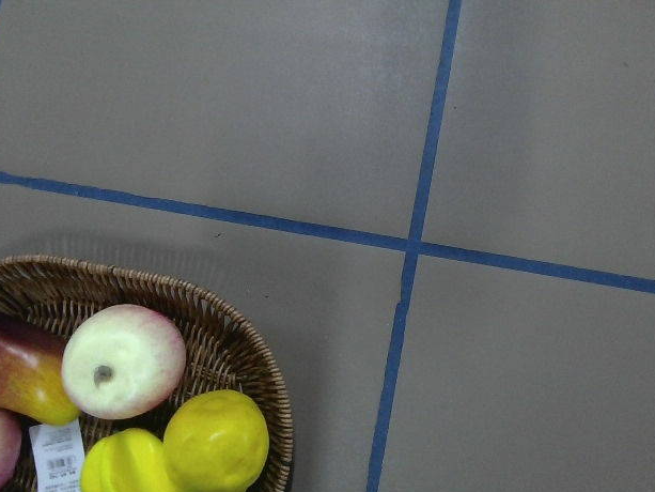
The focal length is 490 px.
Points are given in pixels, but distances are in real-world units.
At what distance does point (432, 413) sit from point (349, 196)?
0.602 ft

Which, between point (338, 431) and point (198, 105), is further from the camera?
point (198, 105)

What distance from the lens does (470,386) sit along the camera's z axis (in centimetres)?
38.5

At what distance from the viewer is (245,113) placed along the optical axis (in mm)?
415

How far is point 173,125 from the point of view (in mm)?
420

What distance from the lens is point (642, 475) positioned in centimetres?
37.0

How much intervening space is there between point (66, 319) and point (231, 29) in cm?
27.8

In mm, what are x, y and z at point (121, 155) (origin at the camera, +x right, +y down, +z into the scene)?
(-176, -77, 422)

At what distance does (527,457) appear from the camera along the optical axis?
1.241 feet

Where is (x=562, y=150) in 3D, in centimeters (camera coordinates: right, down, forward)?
(18.6, -7.6, 39.0)

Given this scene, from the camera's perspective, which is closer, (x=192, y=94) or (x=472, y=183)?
(x=472, y=183)

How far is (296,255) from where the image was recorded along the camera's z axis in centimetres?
40.3

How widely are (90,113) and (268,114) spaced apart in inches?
6.15

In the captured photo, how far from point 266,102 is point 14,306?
265 millimetres

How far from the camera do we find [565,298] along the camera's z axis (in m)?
0.383

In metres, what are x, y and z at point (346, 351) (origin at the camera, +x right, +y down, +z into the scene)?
(0.015, 0.084, 0.393)

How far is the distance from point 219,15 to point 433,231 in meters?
0.258

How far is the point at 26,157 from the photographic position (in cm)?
43.0

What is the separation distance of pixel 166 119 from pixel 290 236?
147 millimetres

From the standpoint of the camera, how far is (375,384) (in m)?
0.390
